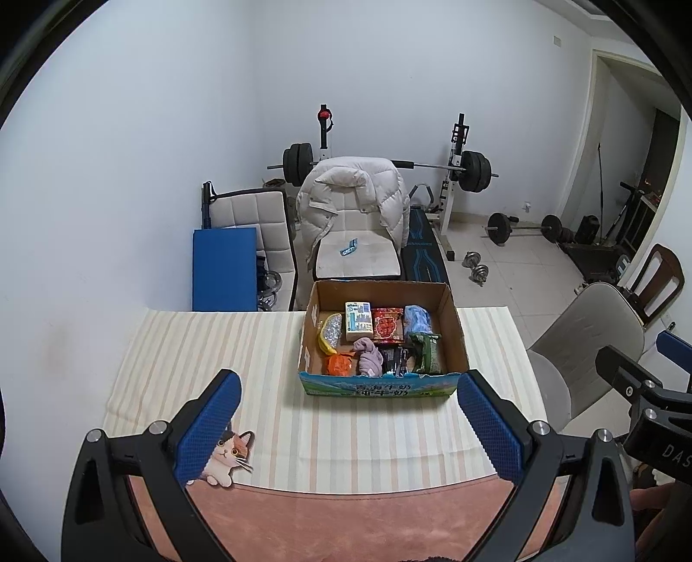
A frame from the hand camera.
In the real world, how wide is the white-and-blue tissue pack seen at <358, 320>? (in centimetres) 6.4 cm
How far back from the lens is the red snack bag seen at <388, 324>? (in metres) 0.627 m
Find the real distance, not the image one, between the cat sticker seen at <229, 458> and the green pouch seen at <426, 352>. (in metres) 0.479 m
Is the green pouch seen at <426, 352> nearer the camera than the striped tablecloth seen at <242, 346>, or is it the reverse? the green pouch
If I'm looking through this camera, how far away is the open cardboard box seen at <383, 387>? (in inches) 19.2 in
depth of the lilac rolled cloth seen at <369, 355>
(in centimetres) 56.3 cm
